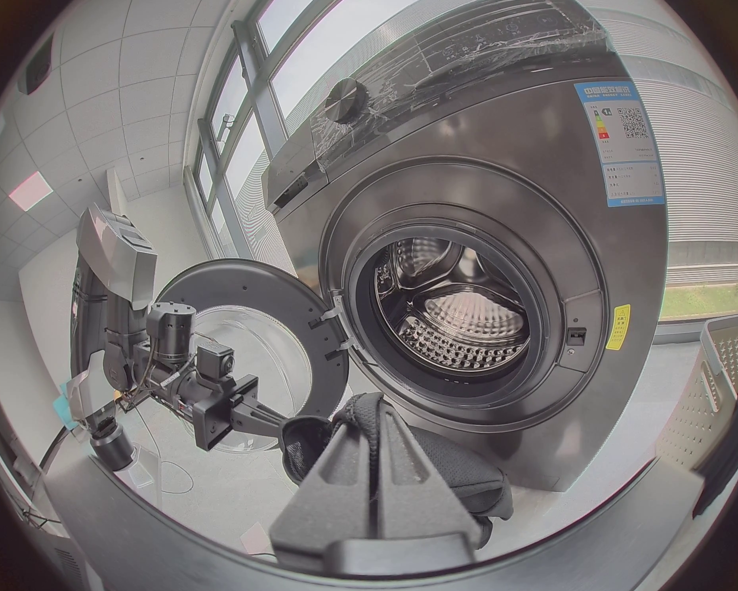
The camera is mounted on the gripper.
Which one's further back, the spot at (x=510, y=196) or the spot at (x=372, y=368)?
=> The spot at (x=372, y=368).
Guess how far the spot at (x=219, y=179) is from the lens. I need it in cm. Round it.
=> Around 203 cm.
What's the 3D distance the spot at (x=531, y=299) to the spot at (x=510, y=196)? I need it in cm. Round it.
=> Around 11 cm.
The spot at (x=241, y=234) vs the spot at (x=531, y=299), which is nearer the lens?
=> The spot at (x=531, y=299).
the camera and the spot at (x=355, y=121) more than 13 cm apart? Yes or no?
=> Yes.
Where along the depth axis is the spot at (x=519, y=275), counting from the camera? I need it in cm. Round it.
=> Around 19 cm.
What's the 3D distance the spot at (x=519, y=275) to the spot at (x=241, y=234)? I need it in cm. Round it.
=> Around 280 cm.
